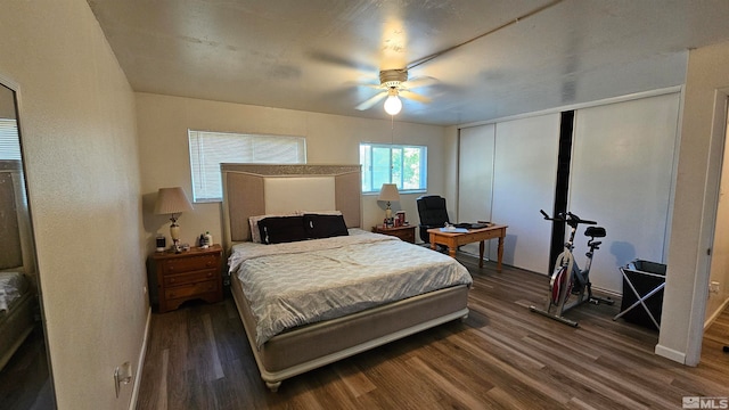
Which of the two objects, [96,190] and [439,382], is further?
[439,382]

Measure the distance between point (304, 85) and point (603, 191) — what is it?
3.84 meters

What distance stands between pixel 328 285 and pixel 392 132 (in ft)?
11.7

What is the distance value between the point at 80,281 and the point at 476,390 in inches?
91.9

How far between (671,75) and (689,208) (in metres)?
1.37

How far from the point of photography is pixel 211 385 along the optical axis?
2.16 metres

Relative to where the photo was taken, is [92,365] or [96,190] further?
[96,190]

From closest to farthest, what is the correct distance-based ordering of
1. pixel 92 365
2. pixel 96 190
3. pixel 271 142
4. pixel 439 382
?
pixel 92 365, pixel 96 190, pixel 439 382, pixel 271 142

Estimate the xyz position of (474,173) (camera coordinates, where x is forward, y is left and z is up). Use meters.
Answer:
(5.43, -1.98, 0.56)

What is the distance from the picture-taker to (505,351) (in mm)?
2578

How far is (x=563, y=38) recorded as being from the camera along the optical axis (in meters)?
2.01

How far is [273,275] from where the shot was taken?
250cm

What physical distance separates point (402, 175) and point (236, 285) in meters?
3.41

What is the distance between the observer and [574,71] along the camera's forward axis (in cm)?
268

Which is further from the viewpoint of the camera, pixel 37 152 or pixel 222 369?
pixel 222 369

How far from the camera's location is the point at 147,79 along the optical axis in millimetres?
2820

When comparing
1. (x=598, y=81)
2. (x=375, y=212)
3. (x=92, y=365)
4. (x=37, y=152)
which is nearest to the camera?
(x=37, y=152)

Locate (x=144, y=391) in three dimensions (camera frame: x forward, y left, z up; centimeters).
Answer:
(210, 153, -129)

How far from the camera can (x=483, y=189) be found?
5.30 m

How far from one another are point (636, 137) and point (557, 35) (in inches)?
96.4

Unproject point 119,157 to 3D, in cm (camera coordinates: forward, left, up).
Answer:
(208, 169, 33)

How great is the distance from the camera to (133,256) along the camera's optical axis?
243 cm

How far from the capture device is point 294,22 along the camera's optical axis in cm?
179
